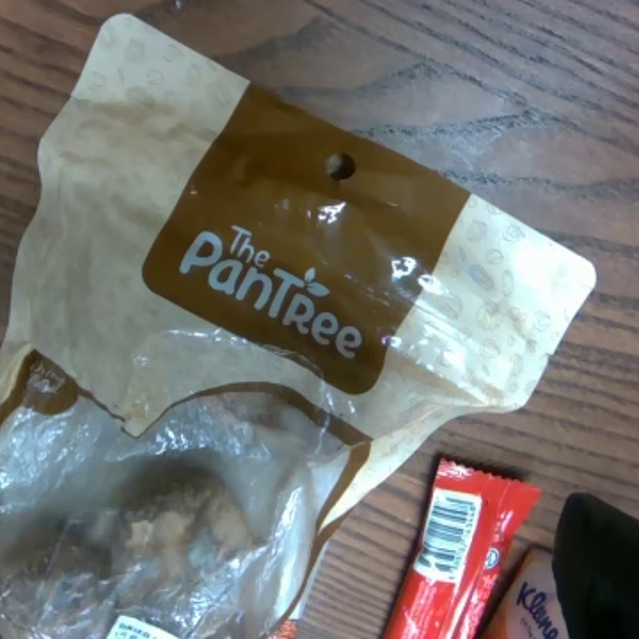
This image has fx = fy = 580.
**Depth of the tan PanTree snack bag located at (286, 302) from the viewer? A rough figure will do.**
About 15 centimetres.

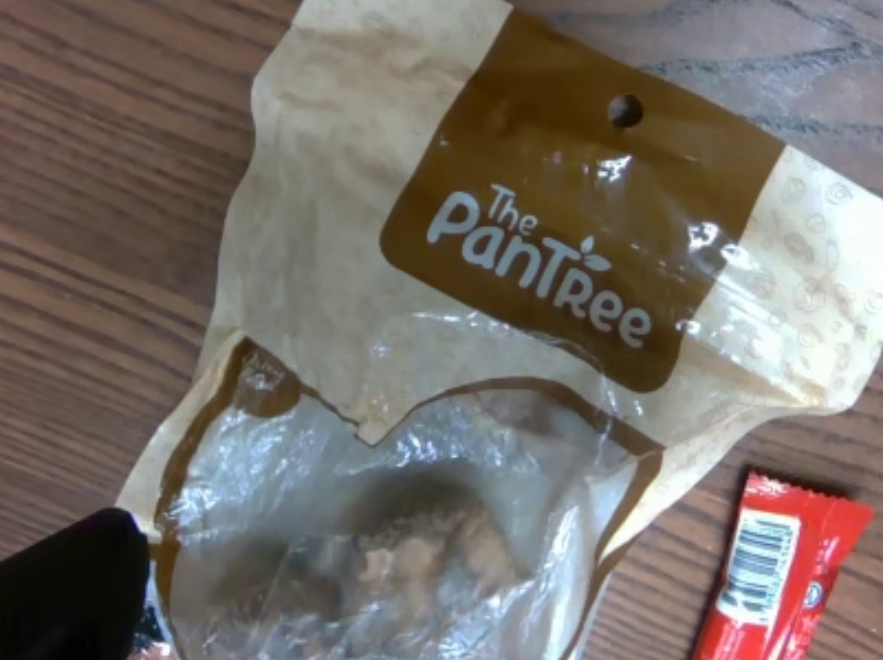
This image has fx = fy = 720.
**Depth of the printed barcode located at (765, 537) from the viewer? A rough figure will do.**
About 19 centimetres.

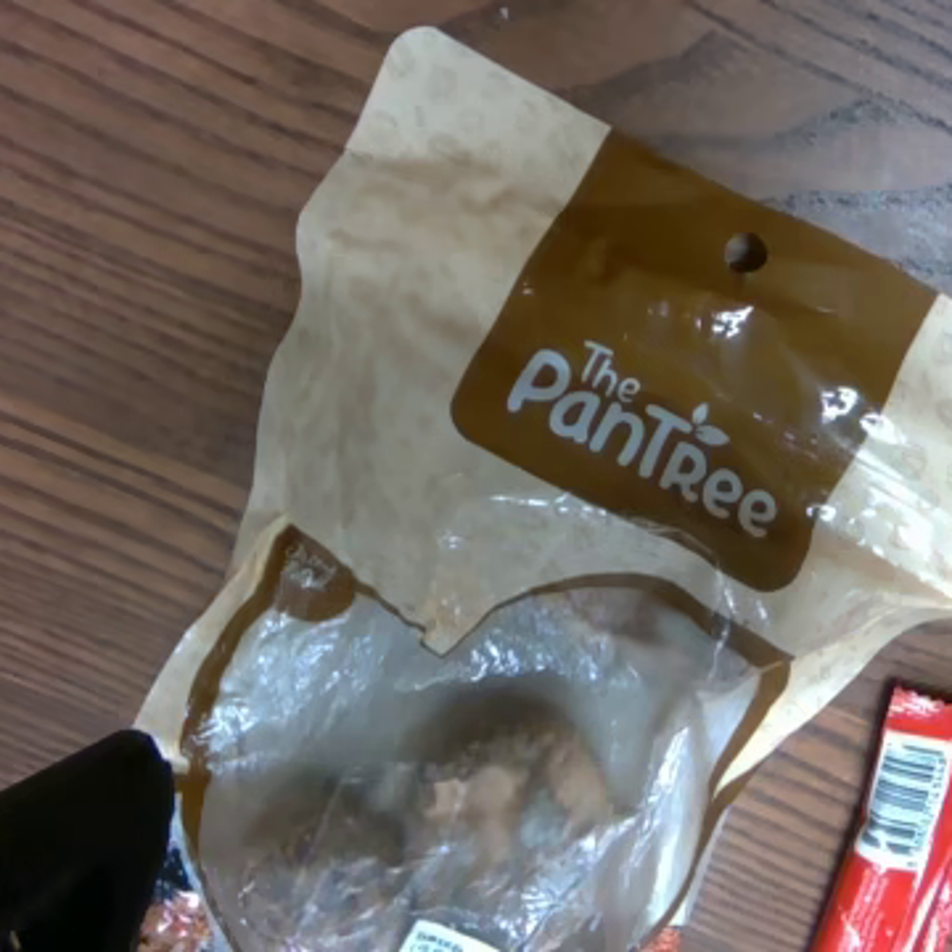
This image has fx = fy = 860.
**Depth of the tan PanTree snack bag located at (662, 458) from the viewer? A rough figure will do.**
About 15 centimetres.

